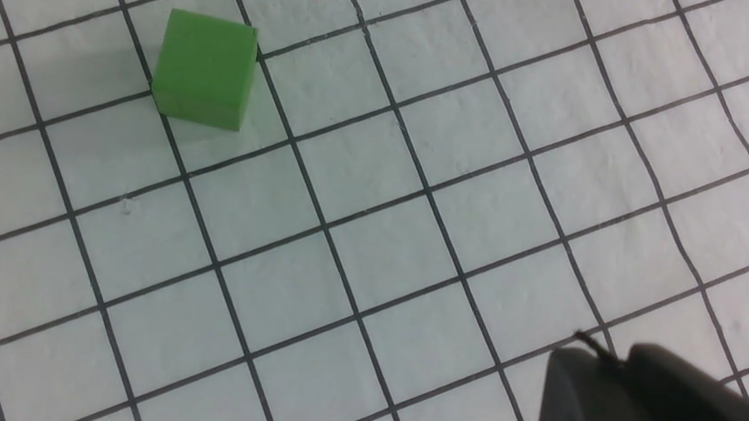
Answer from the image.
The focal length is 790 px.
Question: need width of the green cube
[centimetres] Round it.
Answer: 4 centimetres

